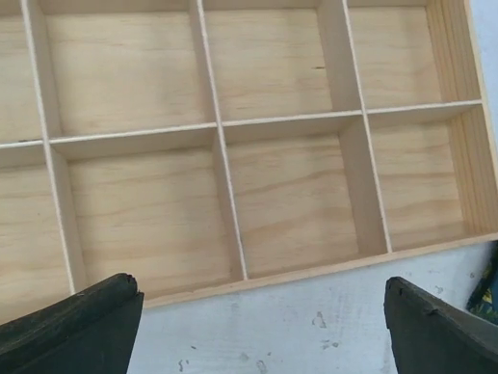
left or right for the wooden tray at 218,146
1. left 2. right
1. left
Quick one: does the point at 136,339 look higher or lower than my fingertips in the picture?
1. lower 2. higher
1. lower
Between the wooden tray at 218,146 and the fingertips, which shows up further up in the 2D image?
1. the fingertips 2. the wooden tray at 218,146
2. the wooden tray at 218,146
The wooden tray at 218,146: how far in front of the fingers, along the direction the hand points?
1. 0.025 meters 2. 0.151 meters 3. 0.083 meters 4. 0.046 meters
2. 0.151 meters
